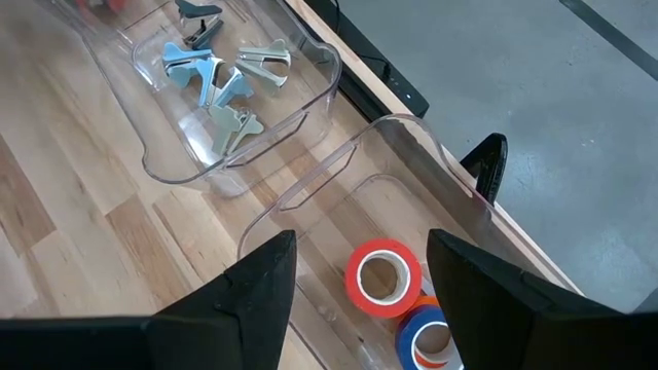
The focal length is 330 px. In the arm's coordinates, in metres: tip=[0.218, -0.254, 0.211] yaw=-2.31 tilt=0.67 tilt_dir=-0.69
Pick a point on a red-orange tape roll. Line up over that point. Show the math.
Red-orange tape roll: pixel (382, 276)
Where the gripper would land: (354, 270)
Error right in the picture ≈ 0.028 m
Error up in the picture ≈ -0.003 m
Picture right, in the arm's axes = (cos(yaw), sin(yaw)) = (cos(-2.31), sin(-2.31)) = (-0.674, -0.739)
Picture up, in the arm's axes = (-sin(yaw), cos(yaw)) = (0.739, -0.674)
Move = error right * picture right + error up * picture up = 0.028 * (-0.674, -0.739) + (-0.003) * (0.739, -0.674) = (-0.021, -0.019) m
Target = tip + move = (0.218, -0.254) + (-0.021, -0.019) = (0.197, -0.273) m
Length of the move = sqrt((-0.021)^2 + (-0.019)^2) = 0.028 m
Lined up before the move (within 0.02 m)? 0.028 >= 0.02, so no
